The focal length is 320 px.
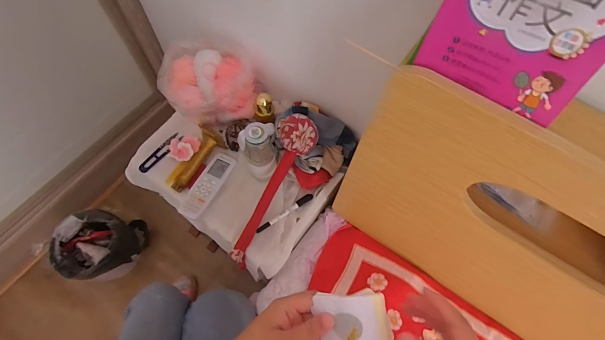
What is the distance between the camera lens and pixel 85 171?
3.427ft

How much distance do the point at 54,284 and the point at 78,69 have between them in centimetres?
73.3

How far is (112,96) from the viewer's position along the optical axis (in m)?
1.131

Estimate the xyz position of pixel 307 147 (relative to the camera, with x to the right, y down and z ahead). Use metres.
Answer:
(0.010, -0.046, 0.638)

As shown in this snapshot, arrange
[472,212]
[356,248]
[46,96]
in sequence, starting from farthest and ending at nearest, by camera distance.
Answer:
1. [46,96]
2. [356,248]
3. [472,212]

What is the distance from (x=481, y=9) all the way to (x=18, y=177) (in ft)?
3.645

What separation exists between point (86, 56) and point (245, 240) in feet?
2.599

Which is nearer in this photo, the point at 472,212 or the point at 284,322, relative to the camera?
the point at 284,322

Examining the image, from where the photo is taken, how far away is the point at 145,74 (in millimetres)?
1114

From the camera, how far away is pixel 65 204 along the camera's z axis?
3.422 feet

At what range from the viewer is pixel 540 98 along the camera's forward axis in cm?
30.6

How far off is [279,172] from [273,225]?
0.369 ft

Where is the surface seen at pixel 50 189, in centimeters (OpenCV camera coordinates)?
(-77.3, 6.1, 98.2)

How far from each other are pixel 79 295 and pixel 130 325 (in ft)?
2.157

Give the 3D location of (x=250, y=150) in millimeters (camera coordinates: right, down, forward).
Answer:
(-101, -38, 622)

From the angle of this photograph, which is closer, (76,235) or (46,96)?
(46,96)

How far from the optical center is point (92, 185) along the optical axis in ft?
3.581

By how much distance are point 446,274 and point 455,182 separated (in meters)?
0.242

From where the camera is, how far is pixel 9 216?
36.43 inches

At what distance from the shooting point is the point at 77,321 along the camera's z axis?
103.5 cm

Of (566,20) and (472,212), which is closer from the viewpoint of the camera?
(566,20)

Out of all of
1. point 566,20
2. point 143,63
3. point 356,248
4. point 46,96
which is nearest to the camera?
point 566,20

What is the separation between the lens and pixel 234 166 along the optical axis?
0.725m
